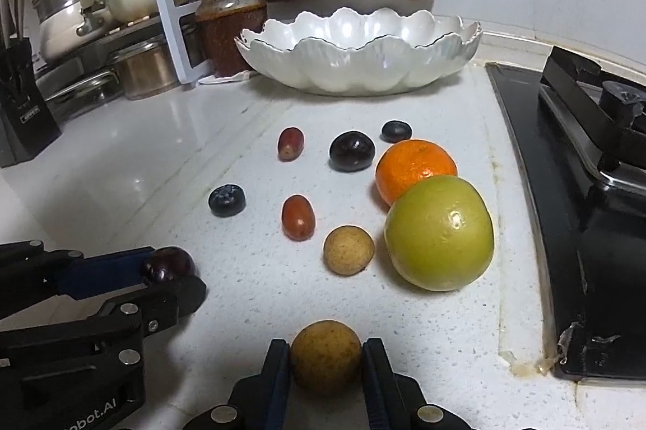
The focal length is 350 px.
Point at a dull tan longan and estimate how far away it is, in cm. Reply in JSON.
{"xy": [325, 356], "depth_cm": 10.8}
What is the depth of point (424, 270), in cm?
12.9
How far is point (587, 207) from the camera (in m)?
0.169
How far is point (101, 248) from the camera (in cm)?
20.0
